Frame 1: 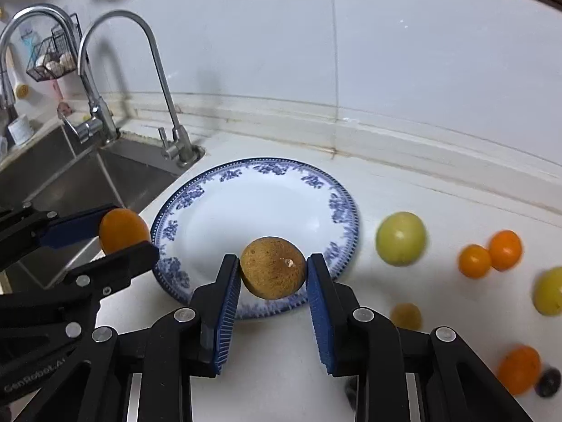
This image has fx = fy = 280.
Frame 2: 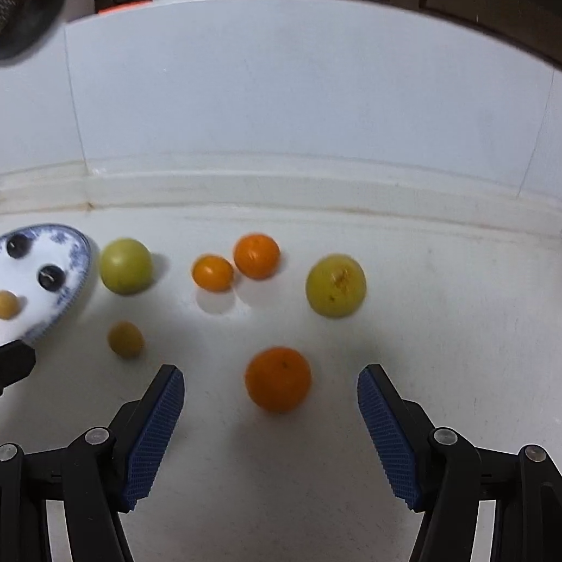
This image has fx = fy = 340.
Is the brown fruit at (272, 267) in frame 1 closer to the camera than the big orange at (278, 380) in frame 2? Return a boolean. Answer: True
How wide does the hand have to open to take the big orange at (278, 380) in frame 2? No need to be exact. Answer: 4cm.
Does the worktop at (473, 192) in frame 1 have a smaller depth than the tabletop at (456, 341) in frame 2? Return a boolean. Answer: False
